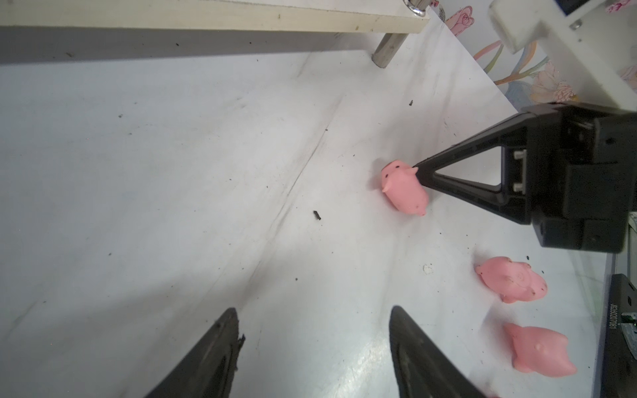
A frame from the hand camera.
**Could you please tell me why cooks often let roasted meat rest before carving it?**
Resting helps the meat hold on to more of its juices when it is cut.

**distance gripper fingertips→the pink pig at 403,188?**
0.132 m.

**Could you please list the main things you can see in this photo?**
I can see several small pink pig figures, a black two-fingered gripper on a robot arm, and a pale board on a metal leg.

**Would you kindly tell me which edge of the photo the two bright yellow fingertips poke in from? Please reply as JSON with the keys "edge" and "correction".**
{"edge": "bottom", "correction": "The two fingertips are black, not bright yellow."}

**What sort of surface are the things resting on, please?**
A white tabletop with dark specks

